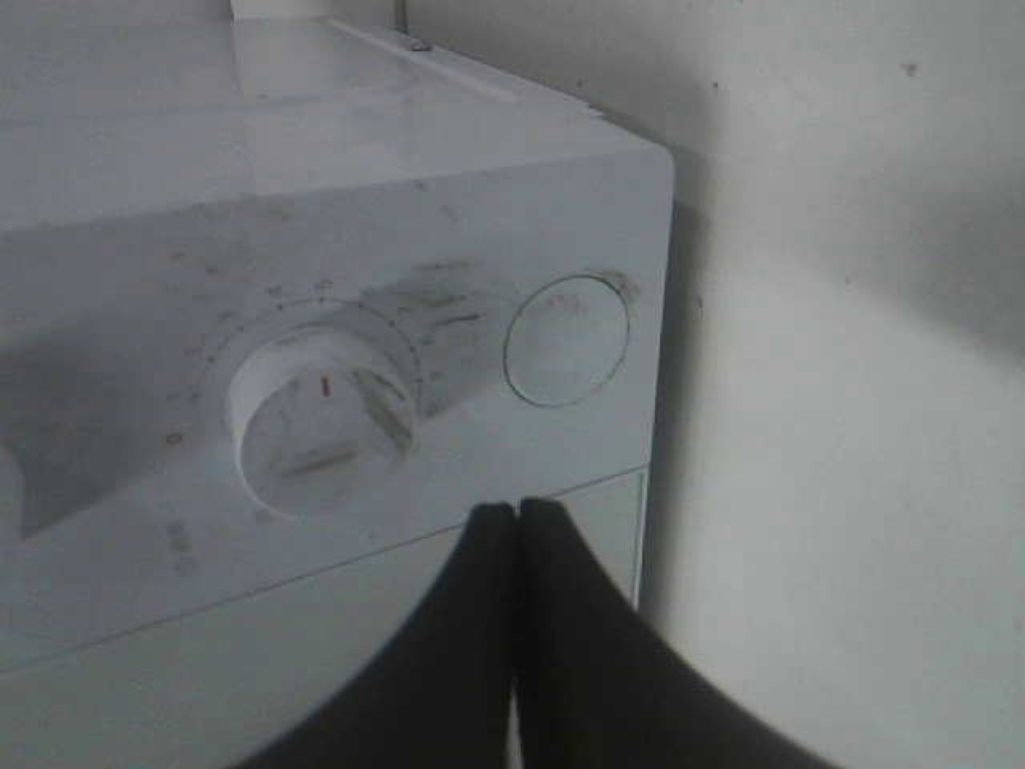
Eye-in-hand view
Not the length, the width: how wide is the round button?
3.5 centimeters
